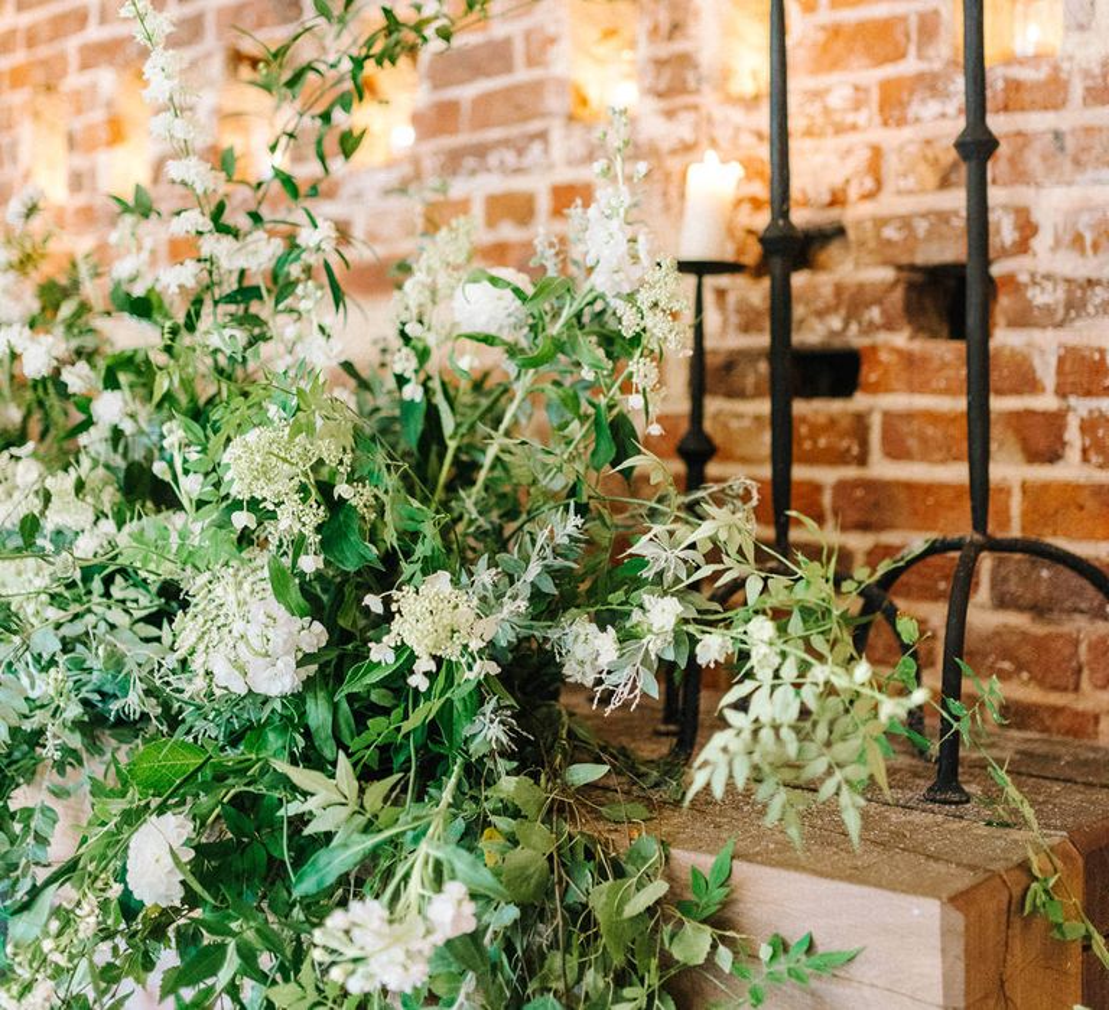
The camera sees the red brick seen at 937,235 at a depth of 7.1 feet.
The distance from the camera to the green leaf seen at 334,863 is 5.1 feet.
Checking the surface at 241,619 against the surface at 12,765, the one with less depth is the surface at 241,619.
